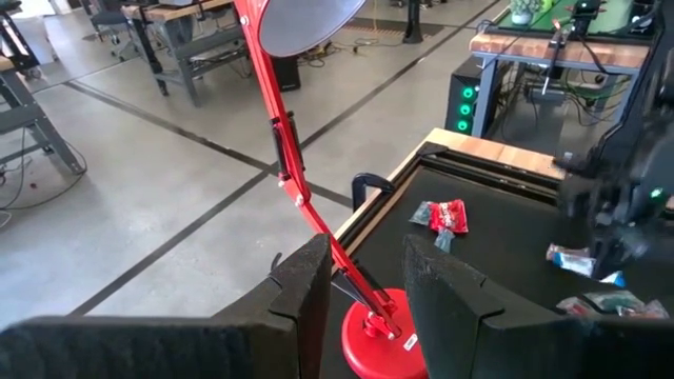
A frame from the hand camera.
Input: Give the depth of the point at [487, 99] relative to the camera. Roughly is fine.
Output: 173 centimetres.
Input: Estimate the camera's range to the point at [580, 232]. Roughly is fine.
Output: 63 centimetres.
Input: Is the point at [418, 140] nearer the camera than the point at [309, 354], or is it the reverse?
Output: The point at [309, 354].
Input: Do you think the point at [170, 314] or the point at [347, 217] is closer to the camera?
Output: The point at [170, 314].
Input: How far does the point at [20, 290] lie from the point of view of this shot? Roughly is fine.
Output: 178 centimetres.
